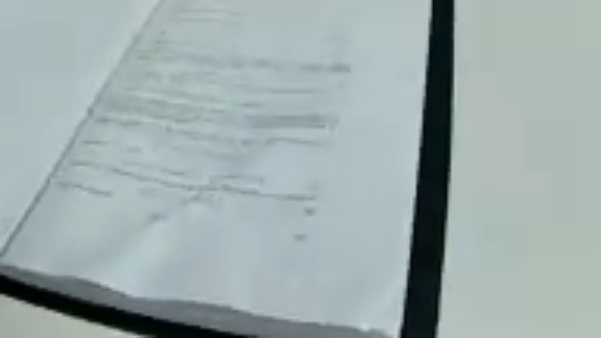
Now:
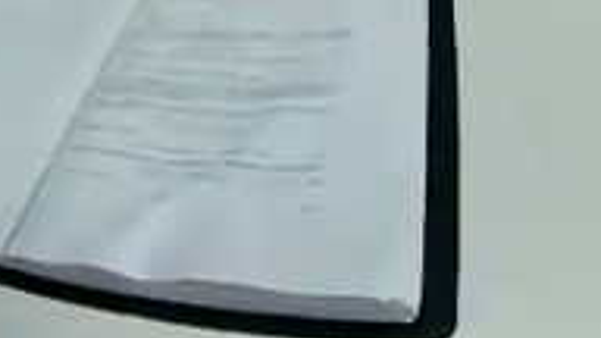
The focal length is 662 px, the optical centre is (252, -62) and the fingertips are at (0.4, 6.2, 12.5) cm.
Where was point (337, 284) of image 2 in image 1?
[323, 313]
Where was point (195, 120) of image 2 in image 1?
[196, 143]
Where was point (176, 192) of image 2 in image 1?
[173, 213]
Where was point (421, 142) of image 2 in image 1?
[412, 178]
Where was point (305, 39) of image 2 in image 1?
[307, 70]
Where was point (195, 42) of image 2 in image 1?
[200, 65]
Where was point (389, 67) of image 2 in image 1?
[387, 102]
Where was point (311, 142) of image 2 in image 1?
[307, 172]
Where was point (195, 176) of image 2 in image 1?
[193, 199]
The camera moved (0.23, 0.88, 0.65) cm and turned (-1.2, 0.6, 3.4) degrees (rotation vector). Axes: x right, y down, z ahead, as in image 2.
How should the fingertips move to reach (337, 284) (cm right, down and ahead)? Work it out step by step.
In image 1: (323, 313)
Lens distortion: too large to triangulate
Depth by eye ≈ 23.1 cm
Right of the camera ≈ 3.3 cm
Down from the camera ≈ 13.5 cm
Offset = (right, down, depth) − fingertips = (3.3, 13.5, 23.1) − (0.4, 6.2, 12.5) = (2.9, 7.3, 10.6) cm
Between the fingers? no
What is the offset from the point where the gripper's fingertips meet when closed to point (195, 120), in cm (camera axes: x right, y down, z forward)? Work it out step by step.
In image 1: (196, 143)
Lens distortion: too large to triangulate
Depth by eye ≈ 32.9 cm
Right of the camera ≈ -2.9 cm
Down from the camera ≈ 9.3 cm
Offset = (right, down, depth) − fingertips = (-2.9, 9.3, 32.9) − (0.4, 6.2, 12.5) = (-3.3, 3.1, 20.4) cm
Between the fingers? no
